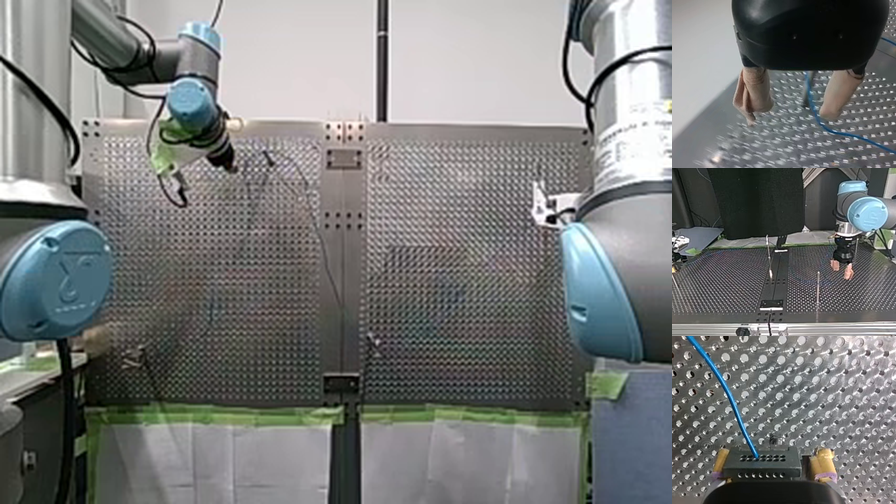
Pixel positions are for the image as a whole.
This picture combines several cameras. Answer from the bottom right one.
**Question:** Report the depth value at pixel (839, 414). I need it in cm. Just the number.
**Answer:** 25.5

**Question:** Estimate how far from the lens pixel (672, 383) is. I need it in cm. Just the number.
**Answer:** 23.3

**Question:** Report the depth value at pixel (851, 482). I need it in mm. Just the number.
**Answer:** 294

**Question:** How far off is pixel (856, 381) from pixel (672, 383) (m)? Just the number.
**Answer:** 0.206

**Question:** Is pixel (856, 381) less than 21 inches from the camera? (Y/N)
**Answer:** Y

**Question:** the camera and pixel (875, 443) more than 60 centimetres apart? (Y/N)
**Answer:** N

